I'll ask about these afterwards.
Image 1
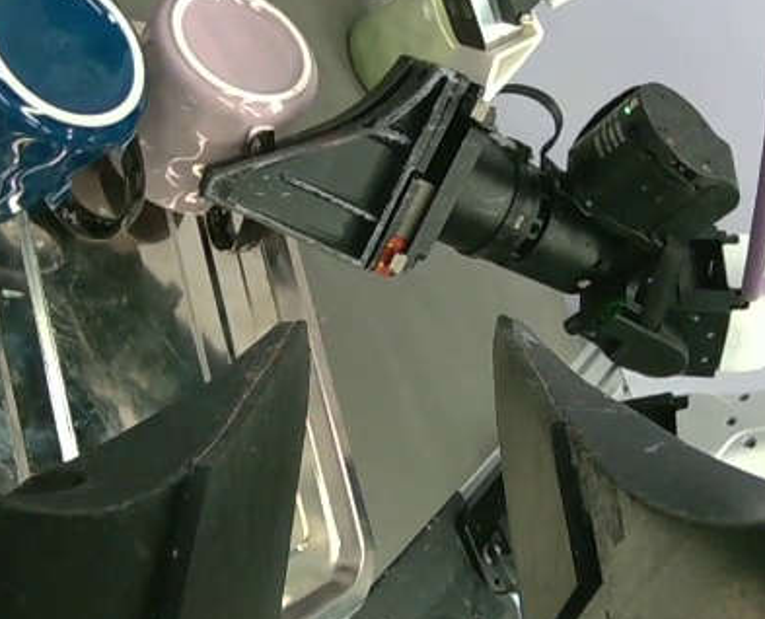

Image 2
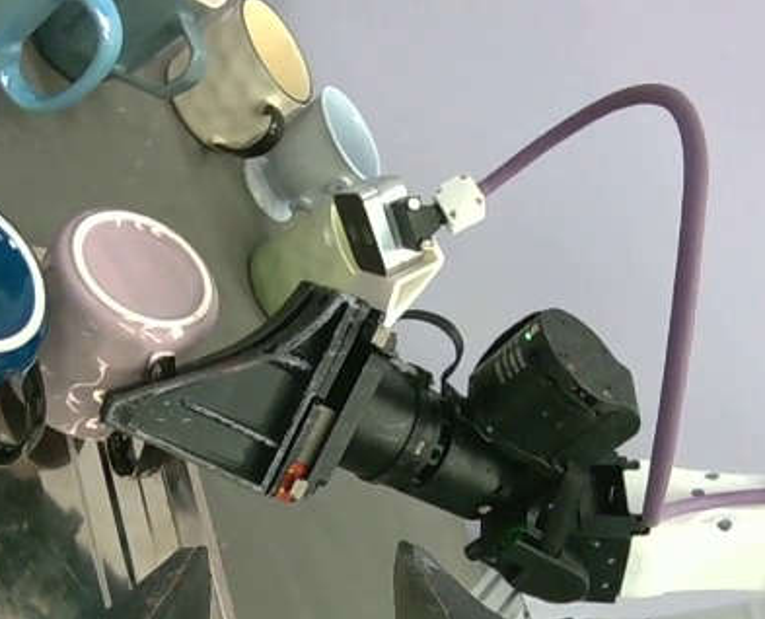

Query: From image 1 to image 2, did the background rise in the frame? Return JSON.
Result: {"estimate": "no"}
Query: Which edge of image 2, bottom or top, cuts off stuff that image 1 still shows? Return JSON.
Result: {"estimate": "bottom"}
